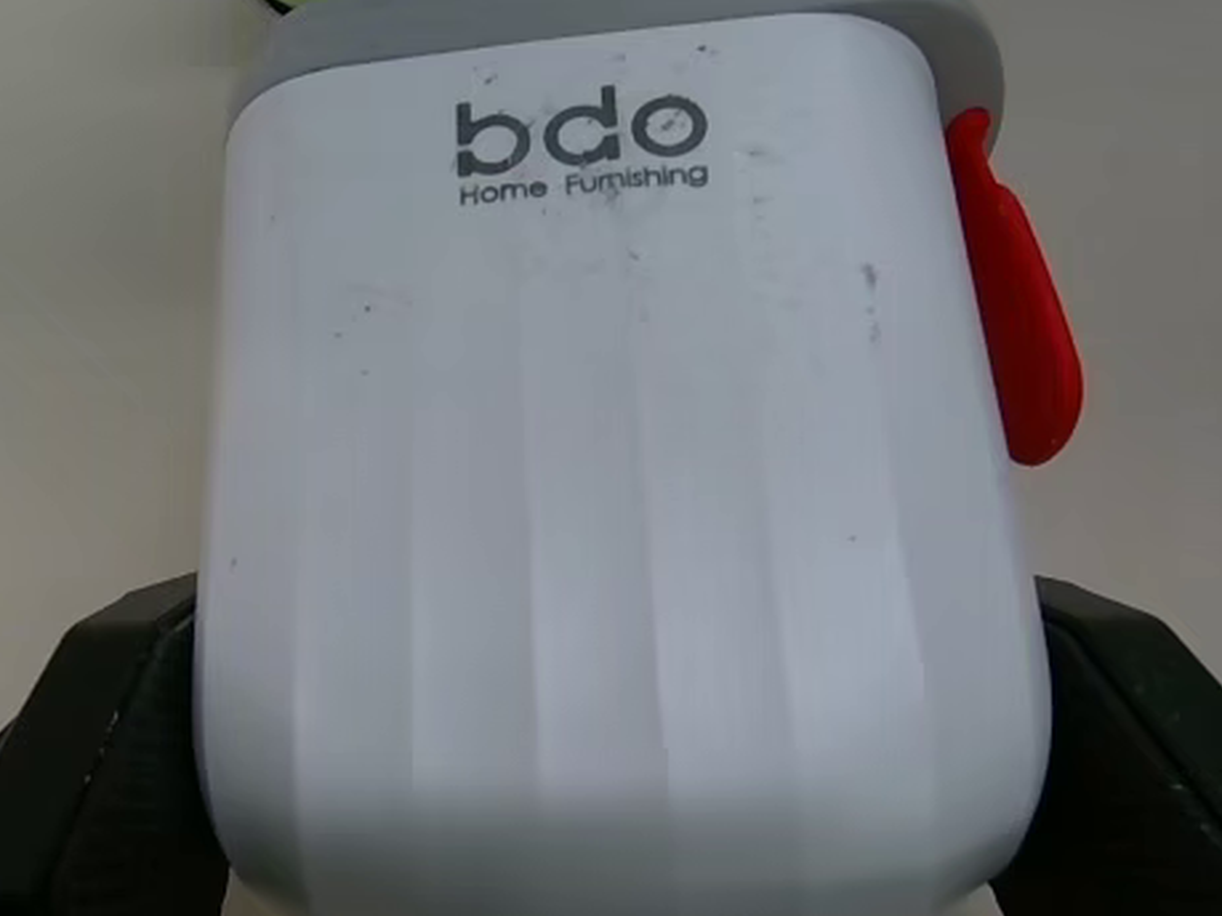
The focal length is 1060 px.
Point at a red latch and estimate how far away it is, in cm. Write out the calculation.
Pixel: (1026, 334)
Endpoints: (982, 110), (1054, 454)
Size in the image = √((1054 - 982)² + (454 - 110)²) = 351 px
Physical size ≈ 3.2 cm
Distance = focal length × physical size / size in the image = 1060 × 3.2 / 351 = 9.7 cm
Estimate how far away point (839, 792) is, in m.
0.06
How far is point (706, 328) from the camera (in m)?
0.07
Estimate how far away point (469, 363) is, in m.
0.08
